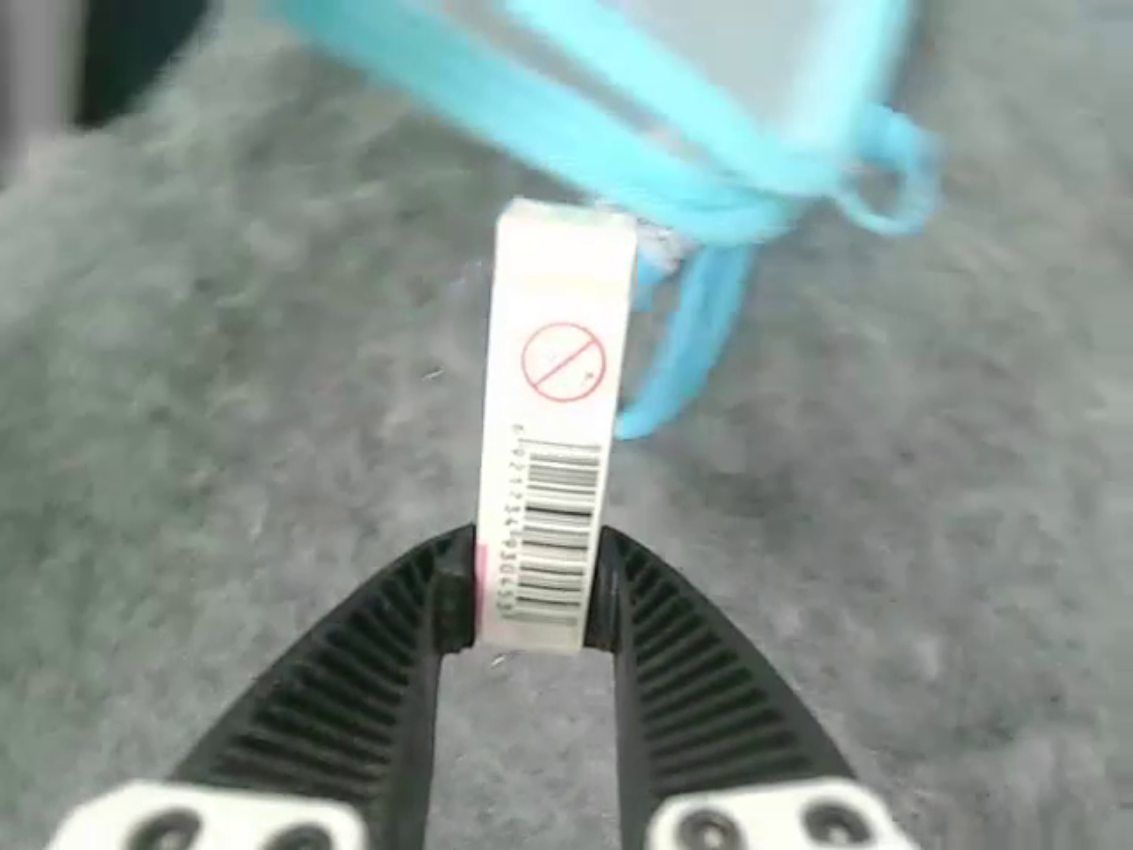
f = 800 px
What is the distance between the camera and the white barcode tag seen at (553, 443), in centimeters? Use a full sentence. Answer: From the lens, the white barcode tag seen at (553, 443) is about 10.9cm away.
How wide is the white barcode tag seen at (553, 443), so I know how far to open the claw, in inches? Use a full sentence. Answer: For the white barcode tag seen at (553, 443), the width is 0.7in.
